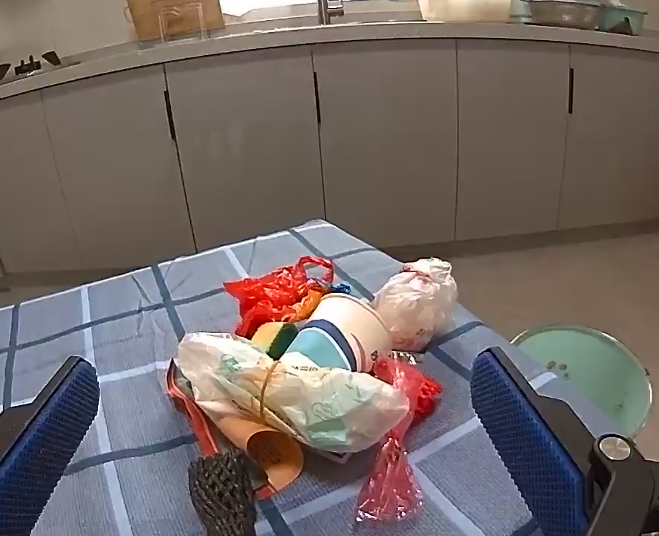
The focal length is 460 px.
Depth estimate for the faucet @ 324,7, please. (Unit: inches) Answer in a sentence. In this image, the depth of the faucet @ 324,7 is roughly 57.5 inches.
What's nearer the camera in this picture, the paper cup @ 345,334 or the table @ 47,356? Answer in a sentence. When the paper cup @ 345,334 and the table @ 47,356 are compared by distance to the camera, the closer is the paper cup.
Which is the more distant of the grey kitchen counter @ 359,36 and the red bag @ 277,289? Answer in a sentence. Looking at the grey kitchen counter @ 359,36 and the red bag @ 277,289, the one further back is the grey kitchen counter.
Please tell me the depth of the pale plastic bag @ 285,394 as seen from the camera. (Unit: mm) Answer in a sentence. The z-distance from the camera to the pale plastic bag @ 285,394 is 292 millimetres.
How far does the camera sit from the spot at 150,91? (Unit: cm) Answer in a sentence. The depth of the spot at 150,91 is 118.6 centimetres.
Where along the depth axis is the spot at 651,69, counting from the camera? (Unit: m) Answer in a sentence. From where the picture was taken, the spot at 651,69 is about 1.224 metres away.
